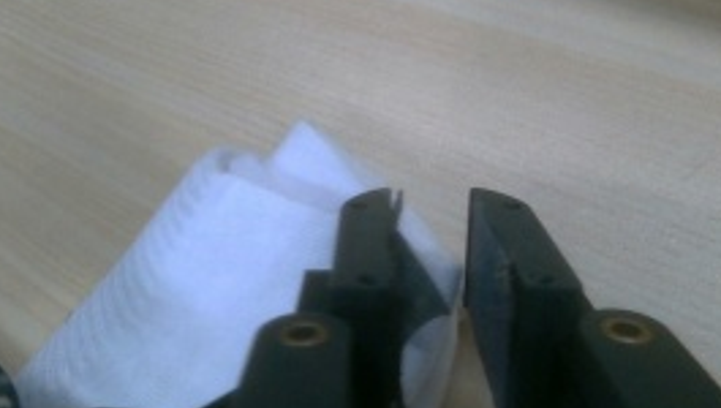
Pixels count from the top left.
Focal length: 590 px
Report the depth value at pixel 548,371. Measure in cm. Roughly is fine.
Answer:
7 cm
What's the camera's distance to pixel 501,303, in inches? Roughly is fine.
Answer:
3 in
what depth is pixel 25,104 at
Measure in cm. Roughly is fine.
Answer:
20 cm
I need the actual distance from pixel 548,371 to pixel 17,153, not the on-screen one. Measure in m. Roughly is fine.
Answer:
0.18 m
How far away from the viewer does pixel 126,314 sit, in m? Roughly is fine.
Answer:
0.10 m
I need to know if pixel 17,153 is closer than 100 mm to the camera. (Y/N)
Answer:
N
